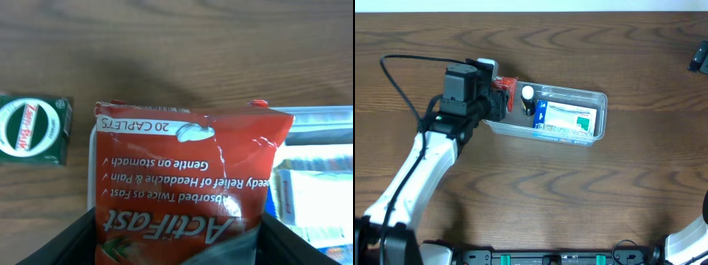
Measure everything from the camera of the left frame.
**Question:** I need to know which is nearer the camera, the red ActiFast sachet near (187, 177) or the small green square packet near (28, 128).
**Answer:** the red ActiFast sachet

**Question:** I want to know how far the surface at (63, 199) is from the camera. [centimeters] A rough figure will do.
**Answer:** 22 cm

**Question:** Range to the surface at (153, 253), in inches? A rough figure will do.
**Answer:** 3 in

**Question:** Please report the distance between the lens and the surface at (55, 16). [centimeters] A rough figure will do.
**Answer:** 29 cm

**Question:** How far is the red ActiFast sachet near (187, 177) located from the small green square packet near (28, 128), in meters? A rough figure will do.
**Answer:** 0.20 m

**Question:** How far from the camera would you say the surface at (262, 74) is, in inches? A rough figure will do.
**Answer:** 12 in

